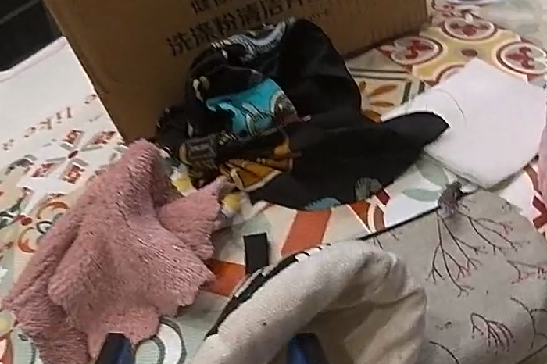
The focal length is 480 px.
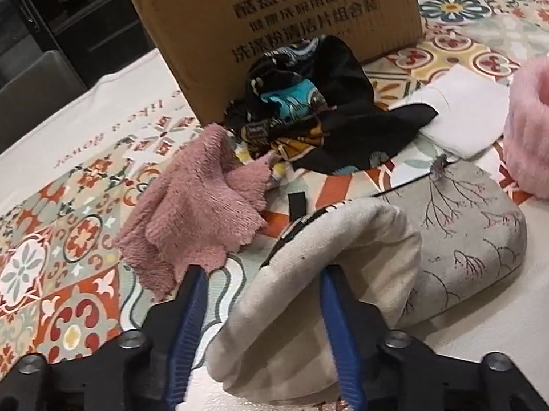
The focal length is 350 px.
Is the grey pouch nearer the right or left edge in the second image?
Right

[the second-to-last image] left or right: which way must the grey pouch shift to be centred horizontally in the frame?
Left

